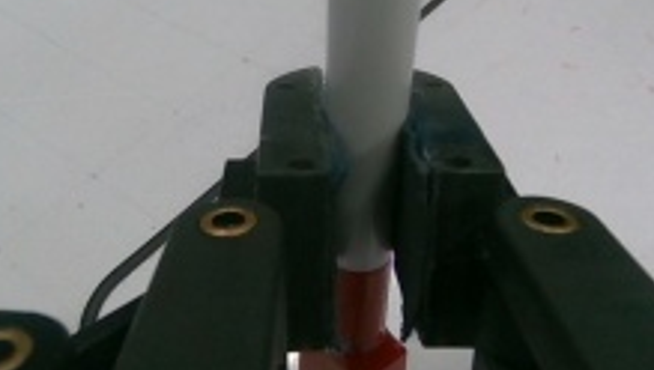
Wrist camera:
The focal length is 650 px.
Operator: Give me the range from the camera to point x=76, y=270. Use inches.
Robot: Approx. 5.9 in
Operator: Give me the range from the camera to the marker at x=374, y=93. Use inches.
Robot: Approx. 3.5 in
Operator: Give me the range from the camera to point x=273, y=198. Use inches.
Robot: Approx. 3.1 in
